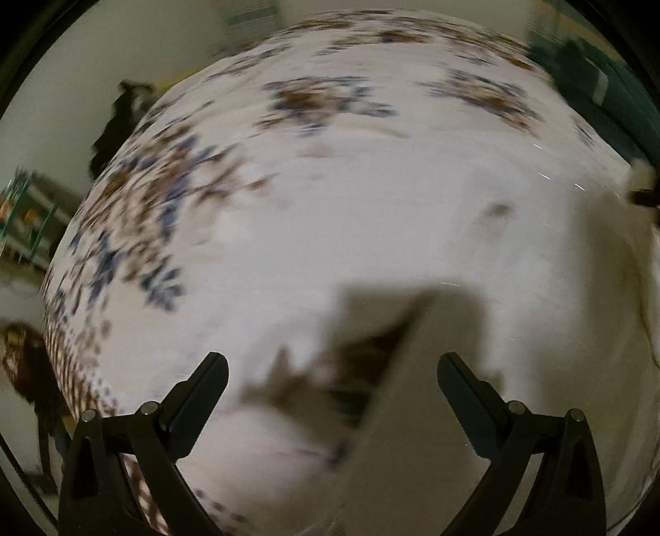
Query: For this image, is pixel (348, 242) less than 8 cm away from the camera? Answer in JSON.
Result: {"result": false}
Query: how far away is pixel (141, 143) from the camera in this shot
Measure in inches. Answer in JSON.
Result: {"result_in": 14.1}
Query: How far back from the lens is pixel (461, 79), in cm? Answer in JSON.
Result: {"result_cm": 30.1}
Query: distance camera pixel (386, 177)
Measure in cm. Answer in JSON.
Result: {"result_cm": 21.5}
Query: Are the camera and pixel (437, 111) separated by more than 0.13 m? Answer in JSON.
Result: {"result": true}
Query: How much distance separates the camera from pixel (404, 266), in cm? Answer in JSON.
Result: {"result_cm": 18.0}
